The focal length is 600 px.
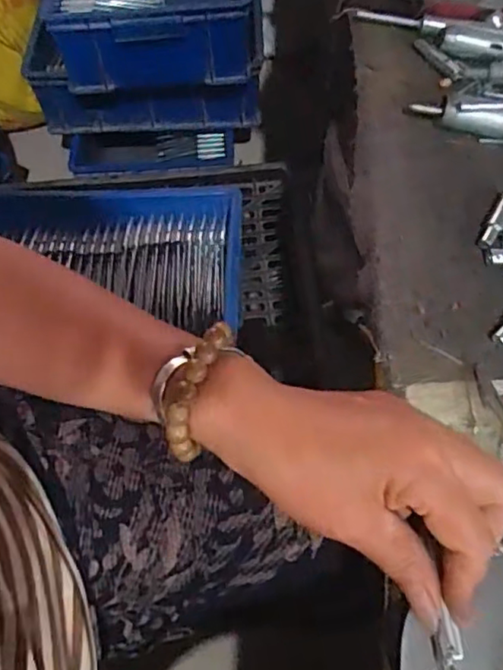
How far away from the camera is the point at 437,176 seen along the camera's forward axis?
44.5cm

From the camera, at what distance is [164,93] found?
0.930 metres

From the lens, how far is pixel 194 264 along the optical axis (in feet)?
2.383

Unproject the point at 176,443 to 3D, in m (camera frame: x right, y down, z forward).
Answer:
(-0.039, 0.054, 0.311)

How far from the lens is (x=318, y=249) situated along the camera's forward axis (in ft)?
3.154

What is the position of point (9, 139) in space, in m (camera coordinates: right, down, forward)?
(-0.547, -0.442, 1.270)

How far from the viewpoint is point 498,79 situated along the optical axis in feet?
1.550

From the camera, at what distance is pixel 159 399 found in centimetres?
31.6

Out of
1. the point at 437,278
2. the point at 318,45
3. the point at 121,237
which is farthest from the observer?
the point at 318,45

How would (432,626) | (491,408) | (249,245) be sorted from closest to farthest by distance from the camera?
1. (432,626)
2. (491,408)
3. (249,245)

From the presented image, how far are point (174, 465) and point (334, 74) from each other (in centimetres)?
109.1

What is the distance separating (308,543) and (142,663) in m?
0.545

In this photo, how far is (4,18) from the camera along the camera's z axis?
39.79 inches

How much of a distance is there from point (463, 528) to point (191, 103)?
2.803 ft

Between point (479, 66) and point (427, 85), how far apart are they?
0.162ft

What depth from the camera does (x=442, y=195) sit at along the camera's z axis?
437 mm

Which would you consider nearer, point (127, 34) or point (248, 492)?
point (248, 492)

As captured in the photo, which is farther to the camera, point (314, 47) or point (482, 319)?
point (314, 47)

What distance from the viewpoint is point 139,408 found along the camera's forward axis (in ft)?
1.078

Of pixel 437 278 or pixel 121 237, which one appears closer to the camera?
pixel 437 278

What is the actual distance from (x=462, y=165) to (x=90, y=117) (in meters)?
0.777

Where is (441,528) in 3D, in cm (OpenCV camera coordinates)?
(8.2, 8.2, 27.7)

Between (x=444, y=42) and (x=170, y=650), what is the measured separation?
0.794 meters
